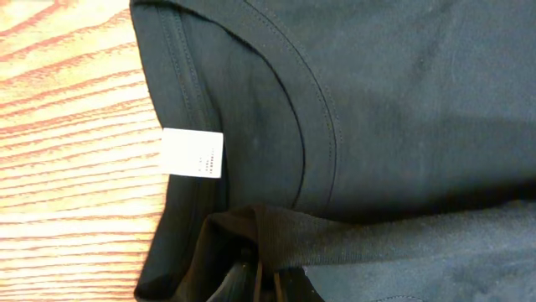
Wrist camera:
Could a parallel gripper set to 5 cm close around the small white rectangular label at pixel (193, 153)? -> Yes.
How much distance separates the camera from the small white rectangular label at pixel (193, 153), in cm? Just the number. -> 15.8
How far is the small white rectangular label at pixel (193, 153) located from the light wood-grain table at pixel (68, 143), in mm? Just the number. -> 73
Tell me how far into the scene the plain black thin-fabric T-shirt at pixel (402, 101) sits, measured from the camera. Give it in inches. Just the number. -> 6.7
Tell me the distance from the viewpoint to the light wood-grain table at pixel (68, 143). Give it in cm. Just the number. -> 15.6
